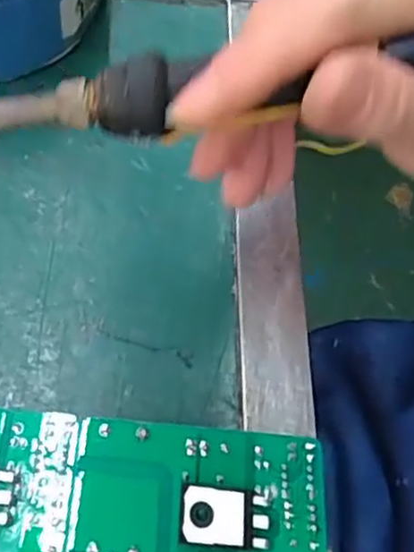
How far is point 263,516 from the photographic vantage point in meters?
0.197

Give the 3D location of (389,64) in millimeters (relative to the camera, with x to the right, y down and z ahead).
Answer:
(43, -51, 158)

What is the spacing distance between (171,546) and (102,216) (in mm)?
119

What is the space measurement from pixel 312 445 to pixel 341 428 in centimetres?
18.5

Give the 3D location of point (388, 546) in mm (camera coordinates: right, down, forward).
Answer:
(83, 123, 331)

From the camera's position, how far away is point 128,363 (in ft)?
0.767

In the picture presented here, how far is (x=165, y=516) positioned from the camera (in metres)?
0.196

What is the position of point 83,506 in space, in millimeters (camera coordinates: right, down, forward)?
(-35, 64, 192)

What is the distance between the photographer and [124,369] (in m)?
0.233

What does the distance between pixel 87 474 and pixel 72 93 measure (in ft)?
0.357

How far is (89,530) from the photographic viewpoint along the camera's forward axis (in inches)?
7.49

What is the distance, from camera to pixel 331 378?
1.347 ft

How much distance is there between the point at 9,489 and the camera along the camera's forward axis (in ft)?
0.621

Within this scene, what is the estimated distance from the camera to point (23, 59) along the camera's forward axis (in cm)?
26.0

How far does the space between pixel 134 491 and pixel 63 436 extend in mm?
26

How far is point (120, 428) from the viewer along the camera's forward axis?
20.3 cm
